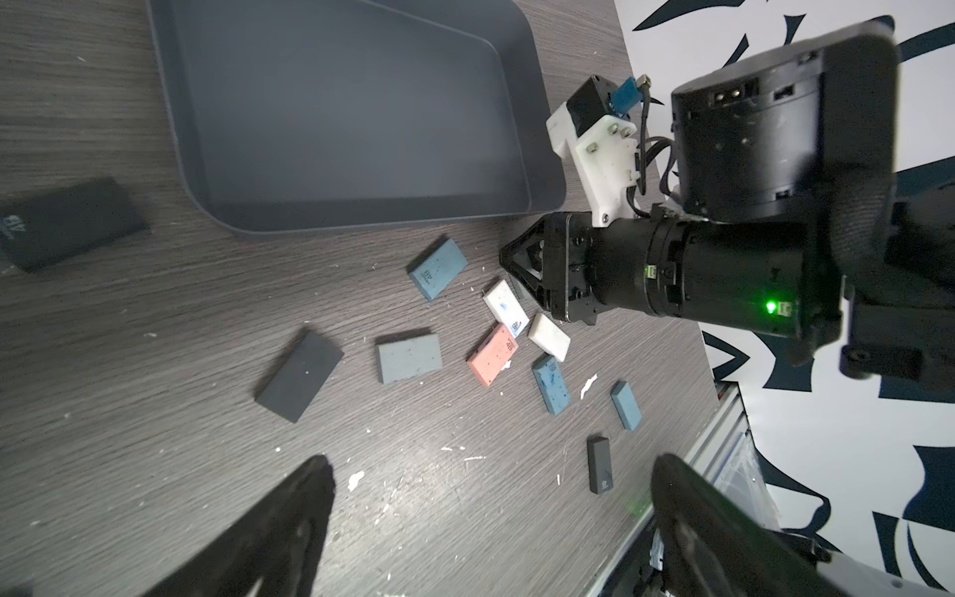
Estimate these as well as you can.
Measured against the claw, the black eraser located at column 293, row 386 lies left.
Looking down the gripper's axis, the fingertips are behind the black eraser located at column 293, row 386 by 8 cm.
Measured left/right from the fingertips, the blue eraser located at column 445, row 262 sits 3 cm to the left.
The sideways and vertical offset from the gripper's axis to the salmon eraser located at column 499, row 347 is 1 cm to the right and 8 cm down.
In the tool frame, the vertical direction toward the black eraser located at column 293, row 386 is down.
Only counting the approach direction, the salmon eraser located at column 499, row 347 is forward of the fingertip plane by 17 cm.
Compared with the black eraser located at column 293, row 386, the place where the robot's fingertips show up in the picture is lower.
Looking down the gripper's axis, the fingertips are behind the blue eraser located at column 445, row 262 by 18 cm.
